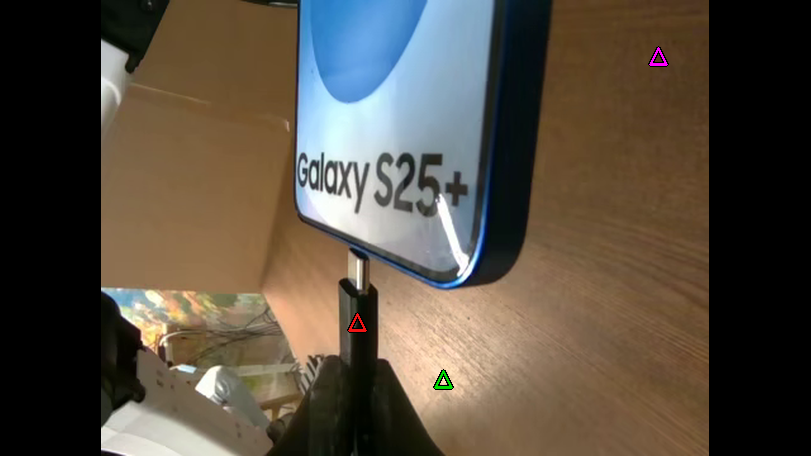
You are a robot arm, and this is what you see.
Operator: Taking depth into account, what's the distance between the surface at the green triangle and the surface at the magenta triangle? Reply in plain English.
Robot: About 12.8in.
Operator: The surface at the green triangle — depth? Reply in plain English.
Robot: Roughly 16.6in from the viewpoint.
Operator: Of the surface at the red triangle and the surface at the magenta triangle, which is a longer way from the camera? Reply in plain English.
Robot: the surface at the magenta triangle
